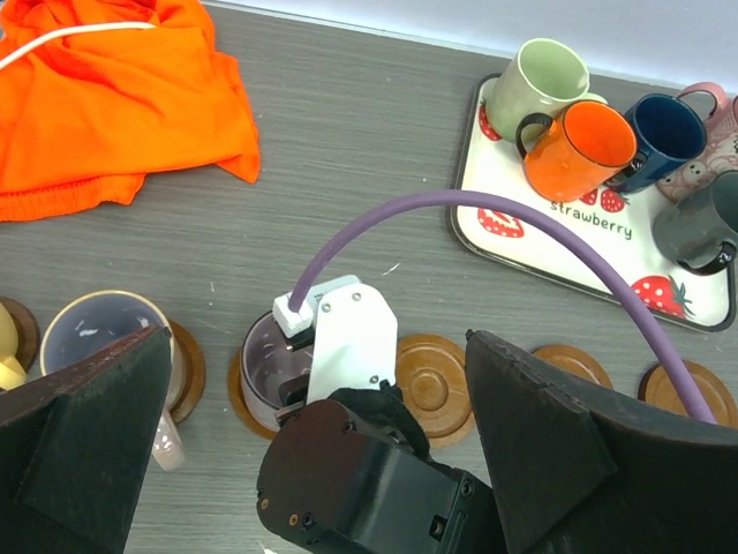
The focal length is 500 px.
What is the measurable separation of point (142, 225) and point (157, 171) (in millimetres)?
56

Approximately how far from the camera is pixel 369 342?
11.02 inches

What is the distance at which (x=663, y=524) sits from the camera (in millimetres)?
67

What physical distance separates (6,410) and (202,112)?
0.486 meters

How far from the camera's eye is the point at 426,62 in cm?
65.2

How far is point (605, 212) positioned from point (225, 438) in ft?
1.681

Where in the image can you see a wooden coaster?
(238,392)

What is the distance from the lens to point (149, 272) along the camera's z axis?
1.533 ft

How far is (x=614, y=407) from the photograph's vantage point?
0.091 m

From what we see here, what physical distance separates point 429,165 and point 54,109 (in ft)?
1.312

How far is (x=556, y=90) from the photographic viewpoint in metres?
0.602

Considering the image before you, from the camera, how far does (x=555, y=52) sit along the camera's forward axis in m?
0.590

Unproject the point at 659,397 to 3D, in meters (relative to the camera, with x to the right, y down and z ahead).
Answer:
(0.304, 0.127, 0.550)

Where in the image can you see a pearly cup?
(108, 336)

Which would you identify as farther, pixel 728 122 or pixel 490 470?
pixel 728 122

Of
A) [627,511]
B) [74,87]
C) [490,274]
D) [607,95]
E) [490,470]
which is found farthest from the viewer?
[607,95]

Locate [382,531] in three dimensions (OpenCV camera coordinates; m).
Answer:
(0.004, 0.089, 0.174)

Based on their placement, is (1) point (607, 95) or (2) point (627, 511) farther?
(1) point (607, 95)

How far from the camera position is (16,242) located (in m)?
0.443
